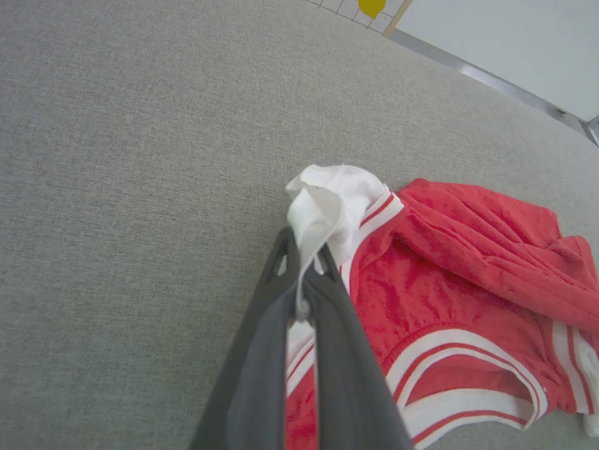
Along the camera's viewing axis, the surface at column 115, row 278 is 157 mm out.
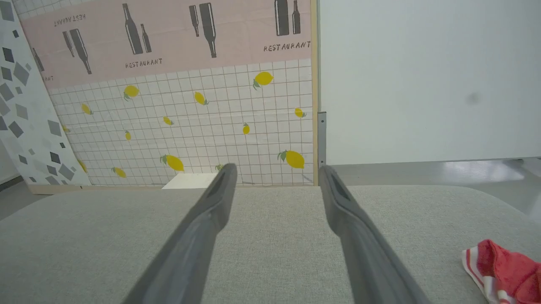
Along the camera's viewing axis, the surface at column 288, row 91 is 854 mm out.
